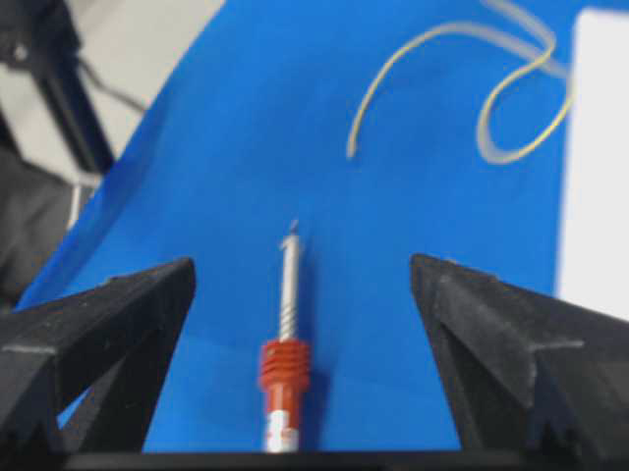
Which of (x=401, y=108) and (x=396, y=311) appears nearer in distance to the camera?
(x=396, y=311)

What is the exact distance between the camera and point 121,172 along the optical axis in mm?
408

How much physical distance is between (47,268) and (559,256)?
291mm

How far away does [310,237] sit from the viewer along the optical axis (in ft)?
1.255

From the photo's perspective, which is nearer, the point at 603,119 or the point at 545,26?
the point at 603,119

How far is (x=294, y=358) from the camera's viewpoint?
313mm

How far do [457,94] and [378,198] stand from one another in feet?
0.383

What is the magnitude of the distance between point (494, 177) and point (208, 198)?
0.182 m

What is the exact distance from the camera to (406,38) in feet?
1.622

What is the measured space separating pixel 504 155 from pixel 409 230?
3.55 inches

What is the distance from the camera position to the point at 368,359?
33.2 centimetres

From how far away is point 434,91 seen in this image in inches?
18.16

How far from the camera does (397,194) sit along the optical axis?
401 mm

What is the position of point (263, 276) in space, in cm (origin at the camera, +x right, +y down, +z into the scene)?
(-2.7, 1.8, 36.8)

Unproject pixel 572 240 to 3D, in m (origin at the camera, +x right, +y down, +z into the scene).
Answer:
(0.152, -0.002, 0.371)

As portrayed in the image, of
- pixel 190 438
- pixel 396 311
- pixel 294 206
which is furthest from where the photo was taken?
pixel 294 206

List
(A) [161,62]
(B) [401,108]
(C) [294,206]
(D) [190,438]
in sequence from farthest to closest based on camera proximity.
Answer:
1. (A) [161,62]
2. (B) [401,108]
3. (C) [294,206]
4. (D) [190,438]

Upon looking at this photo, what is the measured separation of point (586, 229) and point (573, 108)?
109 millimetres

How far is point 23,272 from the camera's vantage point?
37.5 cm

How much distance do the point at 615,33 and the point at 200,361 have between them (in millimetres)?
399

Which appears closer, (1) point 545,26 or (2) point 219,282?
(2) point 219,282

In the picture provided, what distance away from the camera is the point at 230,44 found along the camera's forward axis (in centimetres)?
49.0

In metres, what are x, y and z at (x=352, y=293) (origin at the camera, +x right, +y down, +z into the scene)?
(0.023, 0.028, 0.358)
